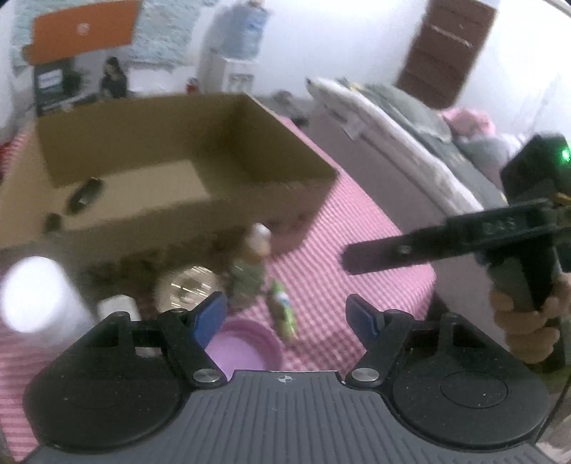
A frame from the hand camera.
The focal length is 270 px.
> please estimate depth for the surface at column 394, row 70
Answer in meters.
Looking through the camera, the surface at column 394, row 70 is about 2.369 m away.
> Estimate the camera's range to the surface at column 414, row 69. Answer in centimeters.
Looking through the camera, the surface at column 414, row 69 is about 227.6 cm away.
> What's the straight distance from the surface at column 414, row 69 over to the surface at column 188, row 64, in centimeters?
A straight line from the surface at column 414, row 69 to the surface at column 188, row 64 would be 233.8 cm long.
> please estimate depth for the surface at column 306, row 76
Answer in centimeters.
The camera sees the surface at column 306, row 76 at a depth of 193.6 cm.
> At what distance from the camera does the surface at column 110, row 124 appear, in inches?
The distance from the camera to the surface at column 110, row 124 is 10.2 in.
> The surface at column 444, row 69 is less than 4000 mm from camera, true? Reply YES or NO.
YES
